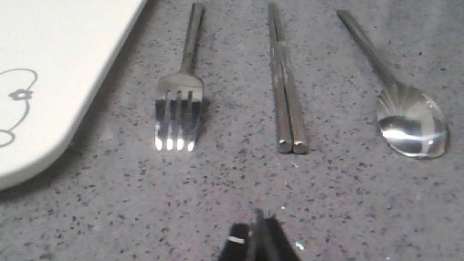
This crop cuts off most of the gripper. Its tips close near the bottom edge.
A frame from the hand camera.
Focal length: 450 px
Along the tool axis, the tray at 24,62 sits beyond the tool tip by 0.165 meters.
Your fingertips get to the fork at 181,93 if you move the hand 0.038 meters left, 0.010 meters up and 0.121 meters forward.
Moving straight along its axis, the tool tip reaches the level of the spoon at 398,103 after 0.145 meters.
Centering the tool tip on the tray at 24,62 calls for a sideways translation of 0.136 meters left.
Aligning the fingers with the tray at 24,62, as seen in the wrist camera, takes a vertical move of 0.017 meters up.
